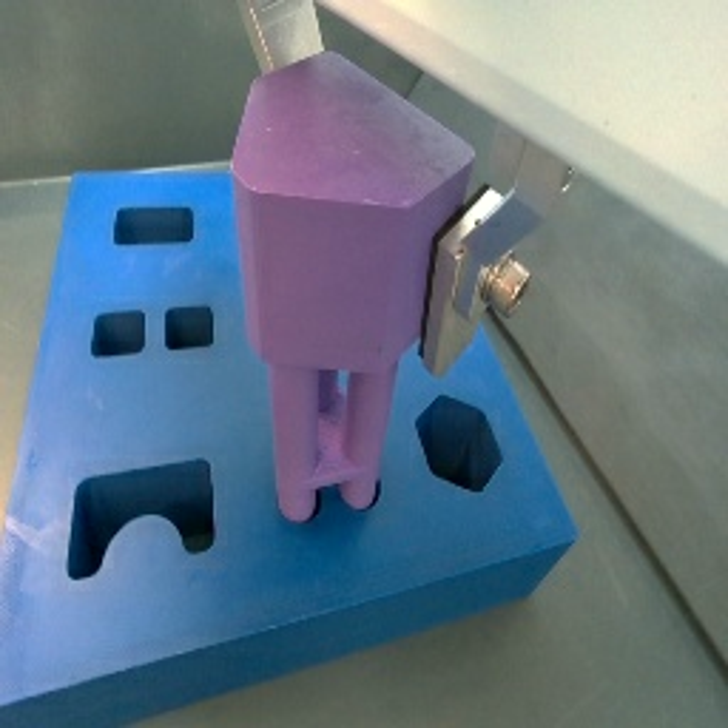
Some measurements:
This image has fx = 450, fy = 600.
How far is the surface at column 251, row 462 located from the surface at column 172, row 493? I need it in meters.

About 0.038 m.

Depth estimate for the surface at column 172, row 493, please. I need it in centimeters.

About 19.3 cm.

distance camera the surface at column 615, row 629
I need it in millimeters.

About 233 mm.

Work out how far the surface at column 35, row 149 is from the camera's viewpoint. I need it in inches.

About 13.2 in.

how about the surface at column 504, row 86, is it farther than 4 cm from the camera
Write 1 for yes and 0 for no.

1

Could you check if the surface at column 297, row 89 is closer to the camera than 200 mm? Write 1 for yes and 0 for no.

1

